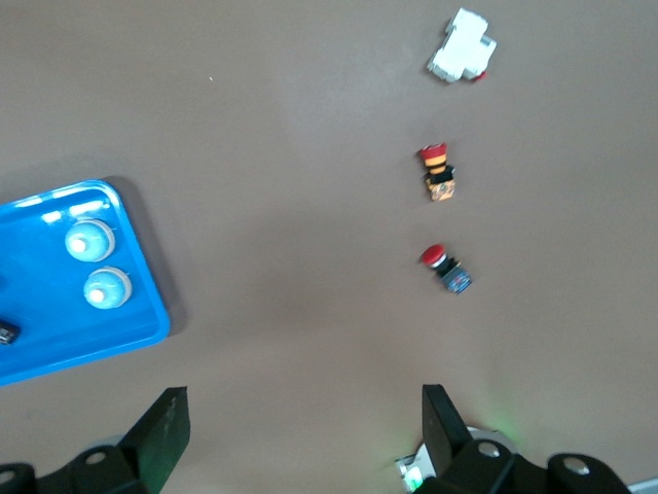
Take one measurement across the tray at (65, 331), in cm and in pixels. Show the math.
Physical size ≈ 26.4 cm
Edge pixels: (40, 193), (87, 361)
Apparent size = sqrt((87 - 40)^2 + (361 - 193)^2) = 174 px
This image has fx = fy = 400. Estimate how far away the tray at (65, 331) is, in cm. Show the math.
Distance = focal length * physical size / apparent size = 400 * 26.4 / 174 = 60.7 cm
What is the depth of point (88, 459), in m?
0.102
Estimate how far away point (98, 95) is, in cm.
55.7
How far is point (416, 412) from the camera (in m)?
0.689
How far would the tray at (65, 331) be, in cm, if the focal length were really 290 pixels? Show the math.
Distance = focal length * physical size / apparent size = 290 * 26.4 / 174 = 44.0 cm
